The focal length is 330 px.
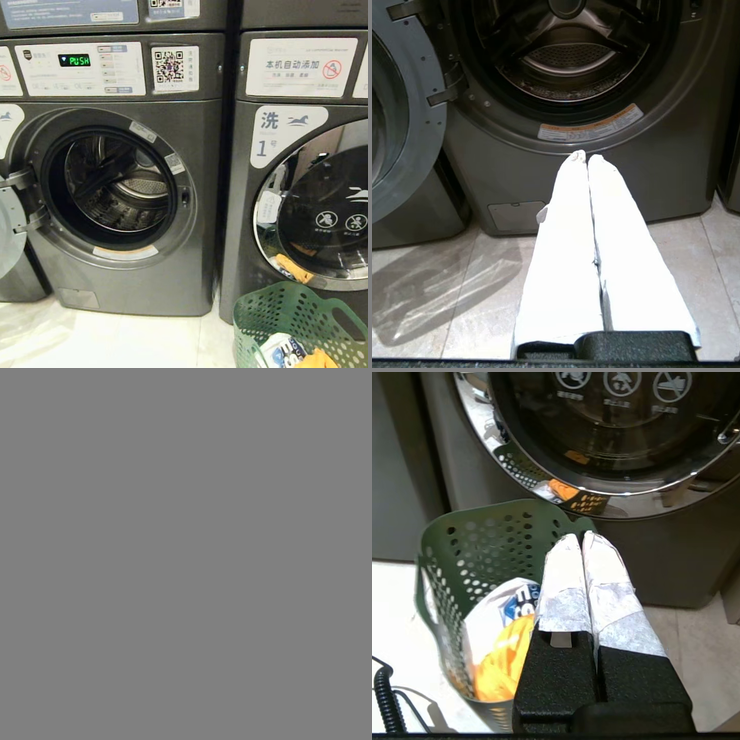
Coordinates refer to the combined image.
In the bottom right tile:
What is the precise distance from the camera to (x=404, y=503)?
30.58 inches

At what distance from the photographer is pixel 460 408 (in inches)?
21.88

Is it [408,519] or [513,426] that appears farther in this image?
[408,519]

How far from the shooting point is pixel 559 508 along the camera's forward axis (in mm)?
654

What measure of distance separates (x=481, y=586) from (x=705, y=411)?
22.45 inches

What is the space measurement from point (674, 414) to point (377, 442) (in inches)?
22.18

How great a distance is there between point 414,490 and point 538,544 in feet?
1.004

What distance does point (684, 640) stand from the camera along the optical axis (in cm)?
82.2

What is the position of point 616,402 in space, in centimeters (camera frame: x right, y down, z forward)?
(9.3, -23.9, 51.2)

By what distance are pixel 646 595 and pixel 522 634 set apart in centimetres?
36.6

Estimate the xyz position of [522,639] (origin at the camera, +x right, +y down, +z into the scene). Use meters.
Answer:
(-0.066, 0.161, 0.632)

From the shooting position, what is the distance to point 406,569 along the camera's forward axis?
930 millimetres

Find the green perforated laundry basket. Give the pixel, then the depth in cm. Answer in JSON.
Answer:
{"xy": [481, 546], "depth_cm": 70.6}

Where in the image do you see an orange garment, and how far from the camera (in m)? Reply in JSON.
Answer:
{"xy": [502, 663], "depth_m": 0.620}

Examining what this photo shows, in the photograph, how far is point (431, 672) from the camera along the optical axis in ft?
2.409

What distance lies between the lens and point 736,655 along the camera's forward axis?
0.800 metres

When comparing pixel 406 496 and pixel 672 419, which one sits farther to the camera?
pixel 406 496

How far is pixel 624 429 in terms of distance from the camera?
0.545 metres

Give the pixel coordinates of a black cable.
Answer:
[384, 689]
